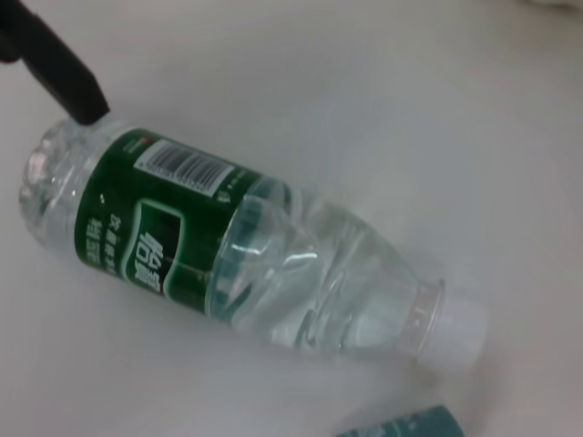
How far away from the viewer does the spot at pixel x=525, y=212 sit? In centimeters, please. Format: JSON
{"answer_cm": 25.1}
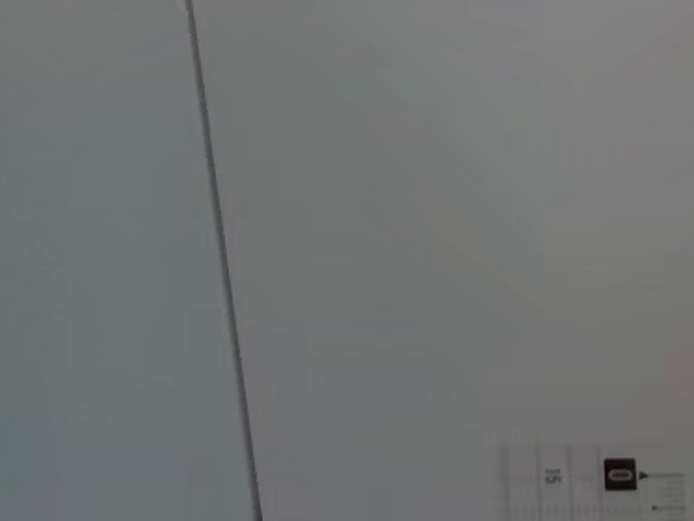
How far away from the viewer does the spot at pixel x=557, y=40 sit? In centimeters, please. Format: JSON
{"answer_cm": 36.7}
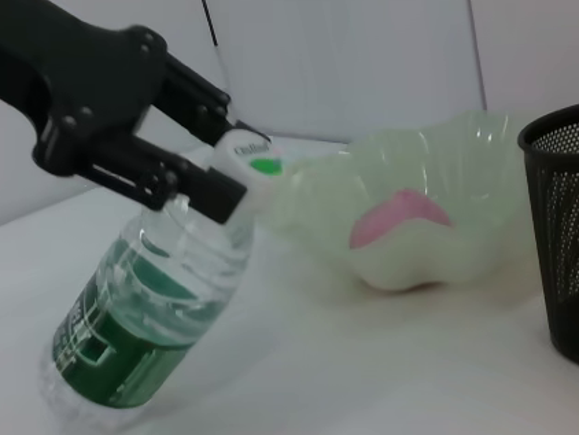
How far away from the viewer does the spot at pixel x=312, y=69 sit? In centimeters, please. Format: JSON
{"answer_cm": 84.2}
